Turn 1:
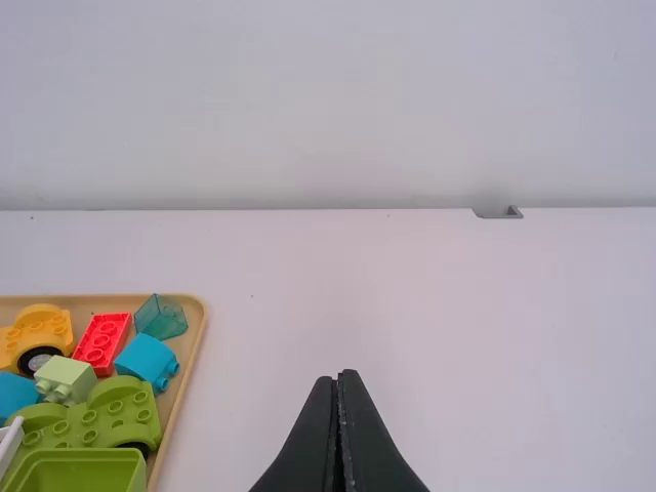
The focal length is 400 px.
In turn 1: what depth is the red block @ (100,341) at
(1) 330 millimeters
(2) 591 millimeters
1
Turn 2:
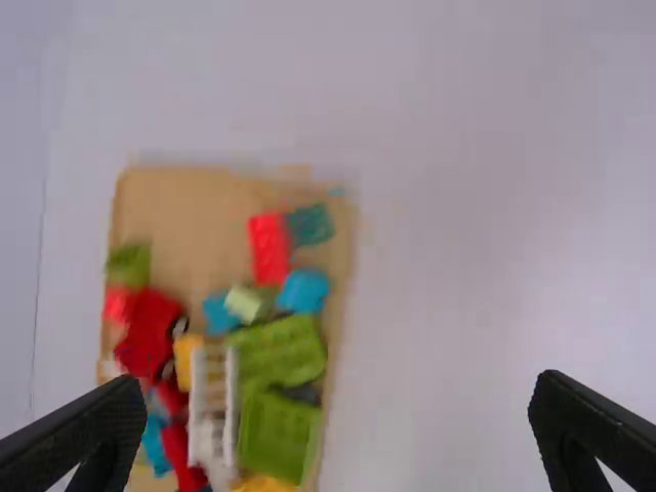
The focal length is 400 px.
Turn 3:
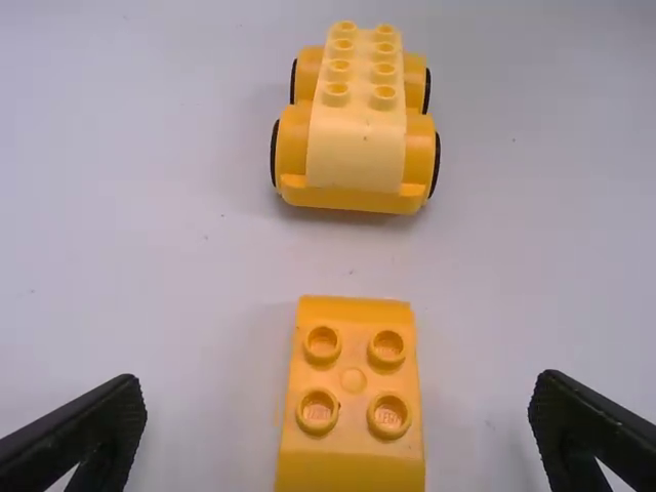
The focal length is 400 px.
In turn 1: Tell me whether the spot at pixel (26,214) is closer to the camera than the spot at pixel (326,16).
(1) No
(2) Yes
1
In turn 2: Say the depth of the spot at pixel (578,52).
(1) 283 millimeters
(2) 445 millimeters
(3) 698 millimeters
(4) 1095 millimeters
1
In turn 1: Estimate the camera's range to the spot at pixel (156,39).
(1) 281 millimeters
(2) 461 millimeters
2
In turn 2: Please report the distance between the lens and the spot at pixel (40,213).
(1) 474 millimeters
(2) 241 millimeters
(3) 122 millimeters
1
